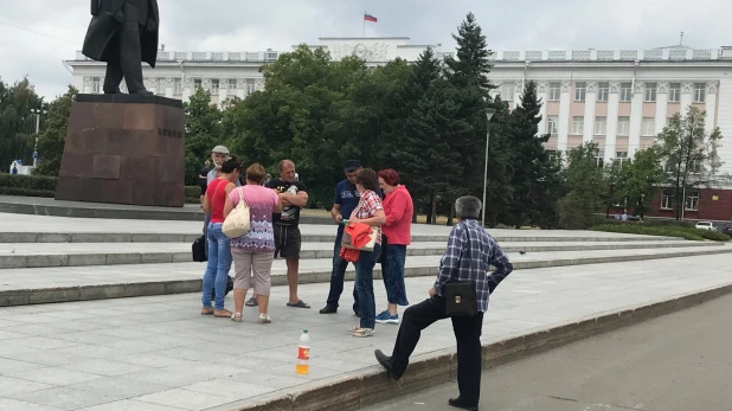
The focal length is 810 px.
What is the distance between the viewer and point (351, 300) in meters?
11.8

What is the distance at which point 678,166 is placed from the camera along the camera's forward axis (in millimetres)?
73125

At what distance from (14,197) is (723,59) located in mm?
70354

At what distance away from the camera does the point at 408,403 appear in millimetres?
6914

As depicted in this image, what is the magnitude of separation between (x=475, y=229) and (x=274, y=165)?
52046 mm

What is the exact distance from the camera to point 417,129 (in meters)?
47.8

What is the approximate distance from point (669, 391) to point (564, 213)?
169 feet

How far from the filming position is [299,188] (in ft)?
31.8

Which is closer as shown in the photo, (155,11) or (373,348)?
(373,348)

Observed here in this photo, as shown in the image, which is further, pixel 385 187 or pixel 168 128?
pixel 168 128

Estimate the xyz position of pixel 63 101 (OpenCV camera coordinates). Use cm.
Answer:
(-2500, -861, 6694)

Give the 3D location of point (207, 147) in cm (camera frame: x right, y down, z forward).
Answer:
(-1380, -506, 7069)

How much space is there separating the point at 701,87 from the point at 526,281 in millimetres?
69486

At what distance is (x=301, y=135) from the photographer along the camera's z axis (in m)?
56.8

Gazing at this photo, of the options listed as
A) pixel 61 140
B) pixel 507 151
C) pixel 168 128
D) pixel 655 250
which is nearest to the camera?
pixel 168 128

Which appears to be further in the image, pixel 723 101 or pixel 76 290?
pixel 723 101

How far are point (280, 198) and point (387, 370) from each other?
10.4ft

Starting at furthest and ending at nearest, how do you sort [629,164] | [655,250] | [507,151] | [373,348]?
1. [629,164]
2. [507,151]
3. [655,250]
4. [373,348]

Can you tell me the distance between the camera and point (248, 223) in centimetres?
852

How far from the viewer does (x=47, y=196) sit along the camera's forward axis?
26.9 m

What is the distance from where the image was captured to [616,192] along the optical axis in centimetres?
7569

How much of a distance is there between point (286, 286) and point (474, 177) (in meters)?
37.9

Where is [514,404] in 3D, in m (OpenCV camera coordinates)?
(1.27, 1.70, 6.90)
